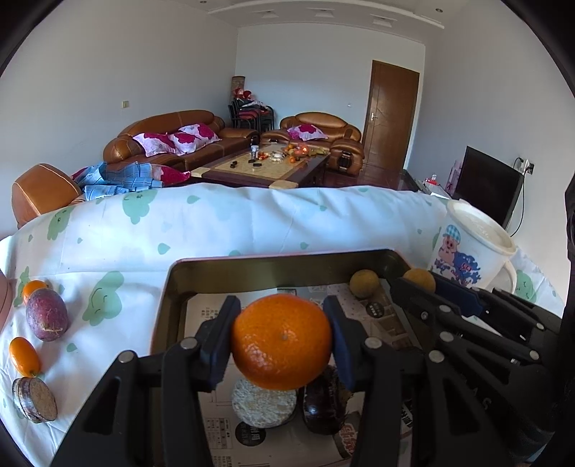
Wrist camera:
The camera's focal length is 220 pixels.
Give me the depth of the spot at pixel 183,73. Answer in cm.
about 227.5 centimetres

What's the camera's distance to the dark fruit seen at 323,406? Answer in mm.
about 88 millimetres

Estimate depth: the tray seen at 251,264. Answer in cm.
about 17.0 centimetres

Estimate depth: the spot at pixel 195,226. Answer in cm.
about 20.8 centimetres

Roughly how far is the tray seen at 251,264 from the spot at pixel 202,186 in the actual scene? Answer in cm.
about 11.6 centimetres

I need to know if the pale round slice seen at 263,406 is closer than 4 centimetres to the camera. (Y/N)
N

